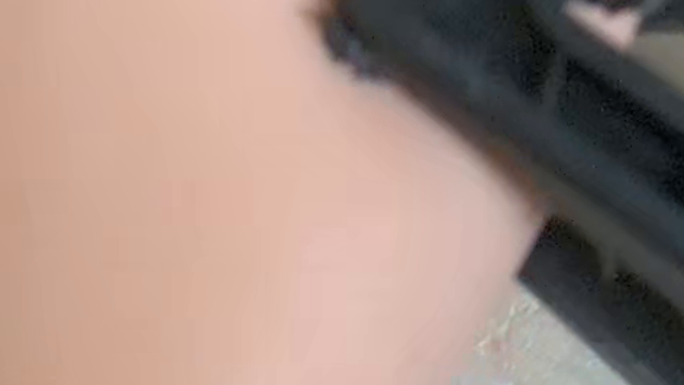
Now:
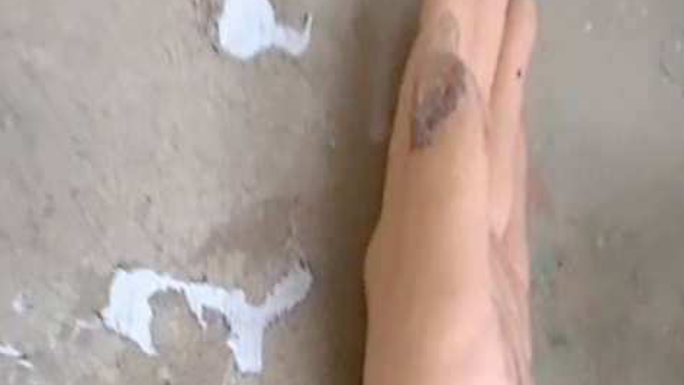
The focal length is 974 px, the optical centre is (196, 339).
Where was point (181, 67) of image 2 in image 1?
out of view
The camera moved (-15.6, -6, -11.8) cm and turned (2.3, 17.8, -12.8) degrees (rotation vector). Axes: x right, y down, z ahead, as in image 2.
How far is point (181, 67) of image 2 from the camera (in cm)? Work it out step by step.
In image 1: out of view, so can't triangulate
Estimated depth: about 21.8 cm
